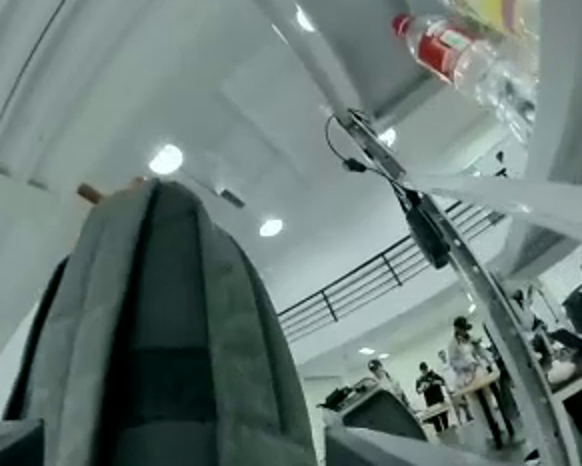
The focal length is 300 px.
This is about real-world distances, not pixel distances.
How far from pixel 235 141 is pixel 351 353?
5.09 metres

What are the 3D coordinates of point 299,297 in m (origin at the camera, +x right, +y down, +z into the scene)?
(0.214, 1.427, 6.930)

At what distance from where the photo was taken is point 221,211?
567.4 centimetres

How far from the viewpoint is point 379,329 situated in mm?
6090

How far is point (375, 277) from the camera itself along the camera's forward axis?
6217mm

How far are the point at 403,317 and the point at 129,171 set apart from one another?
576.3cm

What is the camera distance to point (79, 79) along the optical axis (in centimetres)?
115.6

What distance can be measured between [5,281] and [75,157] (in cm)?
135.6

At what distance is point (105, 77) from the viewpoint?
4.022 ft

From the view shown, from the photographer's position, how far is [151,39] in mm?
1228

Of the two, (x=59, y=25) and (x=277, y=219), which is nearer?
(x=59, y=25)

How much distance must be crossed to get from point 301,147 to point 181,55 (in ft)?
13.34

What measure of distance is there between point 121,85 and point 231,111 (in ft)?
9.81

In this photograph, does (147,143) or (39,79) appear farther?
(147,143)

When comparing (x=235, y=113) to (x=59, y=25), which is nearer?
(x=59, y=25)

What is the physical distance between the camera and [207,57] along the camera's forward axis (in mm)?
1407

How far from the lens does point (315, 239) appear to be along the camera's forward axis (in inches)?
288.41

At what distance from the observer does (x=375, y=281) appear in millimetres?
6201

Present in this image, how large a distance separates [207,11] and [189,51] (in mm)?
212

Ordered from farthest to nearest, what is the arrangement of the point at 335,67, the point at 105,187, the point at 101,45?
1. the point at 105,187
2. the point at 101,45
3. the point at 335,67

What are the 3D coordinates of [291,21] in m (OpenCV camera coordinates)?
(0.025, -0.392, 0.533)

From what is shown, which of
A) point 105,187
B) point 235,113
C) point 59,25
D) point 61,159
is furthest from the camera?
point 235,113

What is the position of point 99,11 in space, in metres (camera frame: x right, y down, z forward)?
(-0.743, -1.034, 1.016)
